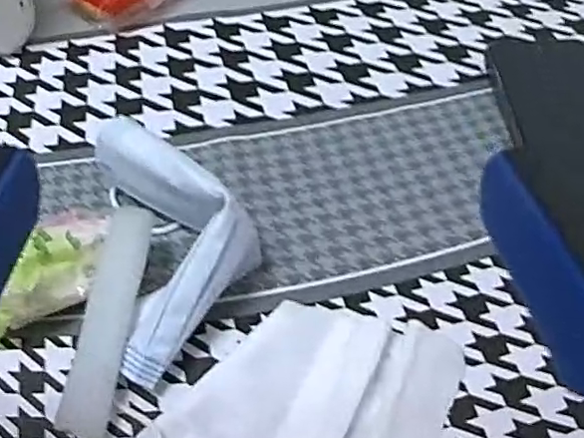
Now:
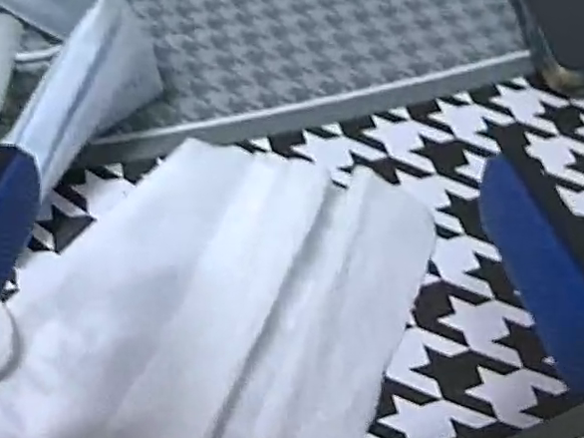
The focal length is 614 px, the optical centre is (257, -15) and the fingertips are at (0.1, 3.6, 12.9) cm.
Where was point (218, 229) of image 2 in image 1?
[312, 366]
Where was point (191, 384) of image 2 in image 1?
out of view
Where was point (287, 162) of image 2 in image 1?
[359, 316]
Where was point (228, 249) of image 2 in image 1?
[320, 380]
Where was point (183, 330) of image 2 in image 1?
[290, 435]
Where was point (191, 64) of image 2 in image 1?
[281, 240]
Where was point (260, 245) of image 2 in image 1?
[343, 376]
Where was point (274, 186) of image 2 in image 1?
[351, 334]
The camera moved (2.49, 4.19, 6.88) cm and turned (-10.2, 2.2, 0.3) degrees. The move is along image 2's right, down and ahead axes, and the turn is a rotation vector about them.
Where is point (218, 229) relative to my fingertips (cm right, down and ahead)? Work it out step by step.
Same point in image 1: (312, 366)
Lens distortion: too large to triangulate
Depth by eye: about 16.3 cm
Right of the camera: about -1.1 cm
Down from the camera: about 6.9 cm
From the fingertips = (right, down, depth) - fingertips = (-1.1, 6.9, 16.3) - (0.1, 3.6, 12.9) = (-1.2, 3.3, 3.4) cm
Between the fingers? no
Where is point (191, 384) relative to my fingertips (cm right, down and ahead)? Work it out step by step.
Same point in image 1: out of view, so can't triangulate
Depth by eye: about 12.7 cm
Right of the camera: about -1.6 cm
Down from the camera: about 9.8 cm
From the fingertips = (right, down, depth) - fingertips = (-1.6, 9.8, 12.7) - (0.1, 3.6, 12.9) = (-1.7, 6.2, -0.2) cm
Between the fingers? no
